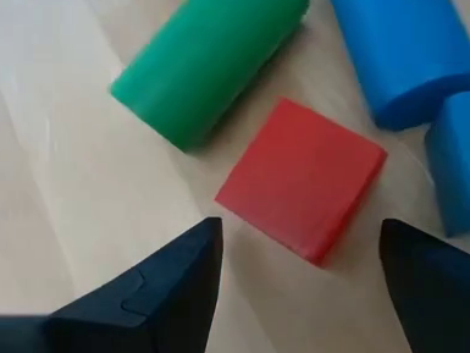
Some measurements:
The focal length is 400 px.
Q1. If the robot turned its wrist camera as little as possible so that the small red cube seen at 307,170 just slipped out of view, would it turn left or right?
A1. left

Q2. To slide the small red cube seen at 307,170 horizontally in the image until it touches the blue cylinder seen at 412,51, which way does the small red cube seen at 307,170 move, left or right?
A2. right

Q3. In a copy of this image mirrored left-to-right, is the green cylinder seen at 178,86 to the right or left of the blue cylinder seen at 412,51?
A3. right

